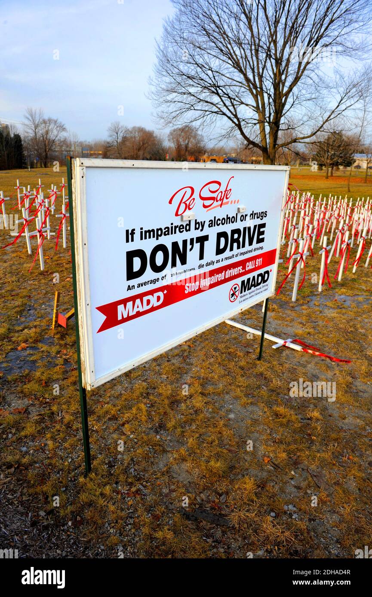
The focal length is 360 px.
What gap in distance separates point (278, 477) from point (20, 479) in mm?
2160

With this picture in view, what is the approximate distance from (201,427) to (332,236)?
11990 millimetres

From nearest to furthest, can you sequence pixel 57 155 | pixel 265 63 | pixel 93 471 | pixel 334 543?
pixel 334 543 < pixel 93 471 < pixel 265 63 < pixel 57 155

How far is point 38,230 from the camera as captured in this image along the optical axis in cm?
754

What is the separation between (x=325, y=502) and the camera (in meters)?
2.86

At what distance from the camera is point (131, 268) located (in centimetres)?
267

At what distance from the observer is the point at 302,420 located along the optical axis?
379cm

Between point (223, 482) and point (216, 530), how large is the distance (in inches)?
16.9

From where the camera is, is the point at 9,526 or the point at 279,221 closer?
the point at 9,526

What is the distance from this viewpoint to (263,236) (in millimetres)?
4367

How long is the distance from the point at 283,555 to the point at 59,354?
3.52m

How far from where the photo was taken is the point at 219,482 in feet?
9.84

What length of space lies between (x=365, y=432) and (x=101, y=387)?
2.93 metres

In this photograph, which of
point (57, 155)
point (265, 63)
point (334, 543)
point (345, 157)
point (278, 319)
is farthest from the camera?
point (57, 155)

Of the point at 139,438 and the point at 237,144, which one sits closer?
the point at 139,438

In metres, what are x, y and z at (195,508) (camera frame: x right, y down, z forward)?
(0.07, 1.64, 2.77)

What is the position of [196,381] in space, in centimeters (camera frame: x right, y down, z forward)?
(13, 102, 437)

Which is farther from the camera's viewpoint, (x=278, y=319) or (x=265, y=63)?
(x=265, y=63)

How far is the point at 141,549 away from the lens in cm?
244

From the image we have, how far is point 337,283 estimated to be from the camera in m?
8.40

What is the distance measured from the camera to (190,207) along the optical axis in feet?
10.2

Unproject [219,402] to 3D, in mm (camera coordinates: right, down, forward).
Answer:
(384, 1179, 4020)

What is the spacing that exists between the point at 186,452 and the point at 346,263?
781 cm
